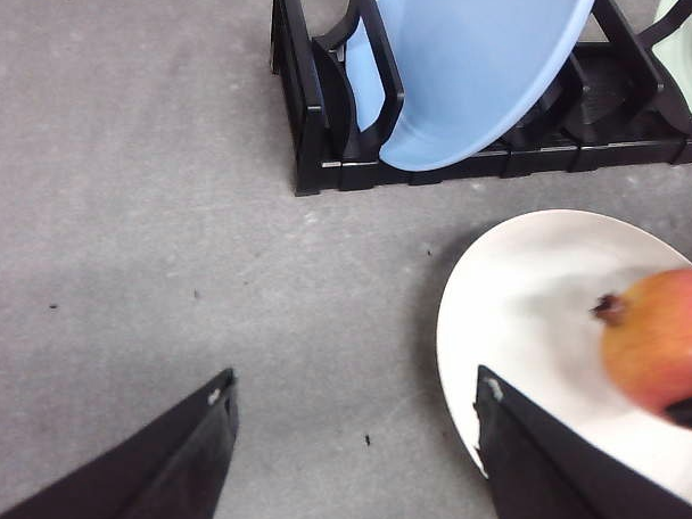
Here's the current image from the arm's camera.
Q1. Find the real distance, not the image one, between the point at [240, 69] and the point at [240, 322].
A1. 19.6 cm

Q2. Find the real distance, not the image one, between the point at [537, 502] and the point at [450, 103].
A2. 27.0 cm

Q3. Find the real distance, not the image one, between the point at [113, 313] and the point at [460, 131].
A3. 21.7 cm

